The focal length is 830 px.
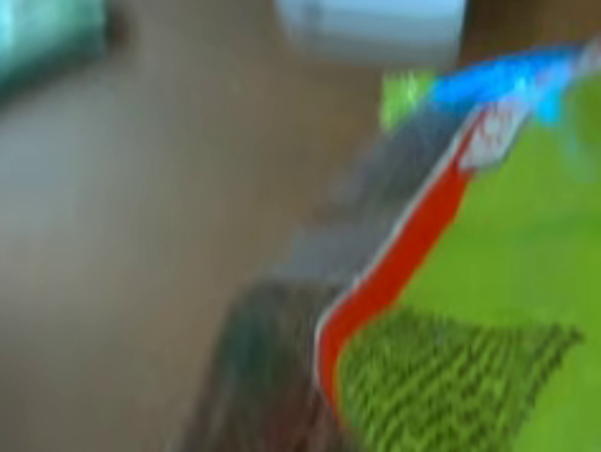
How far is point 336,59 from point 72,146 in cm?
13.7

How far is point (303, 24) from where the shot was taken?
423mm

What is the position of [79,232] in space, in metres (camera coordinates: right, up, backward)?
(-0.104, -0.003, -0.425)

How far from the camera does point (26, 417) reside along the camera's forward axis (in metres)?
0.417

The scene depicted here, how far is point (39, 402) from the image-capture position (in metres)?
0.417

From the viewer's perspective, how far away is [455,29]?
1.324 ft

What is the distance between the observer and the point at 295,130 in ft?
1.364

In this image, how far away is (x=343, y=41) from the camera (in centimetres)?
41.8

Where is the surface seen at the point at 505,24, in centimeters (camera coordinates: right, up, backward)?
(10.5, 10.3, -40.7)

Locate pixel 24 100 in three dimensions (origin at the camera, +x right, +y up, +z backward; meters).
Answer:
(-0.134, 0.062, -0.438)

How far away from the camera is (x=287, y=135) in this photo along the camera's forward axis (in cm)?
41.6

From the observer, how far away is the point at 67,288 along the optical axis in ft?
1.385

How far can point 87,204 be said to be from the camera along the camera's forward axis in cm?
42.6
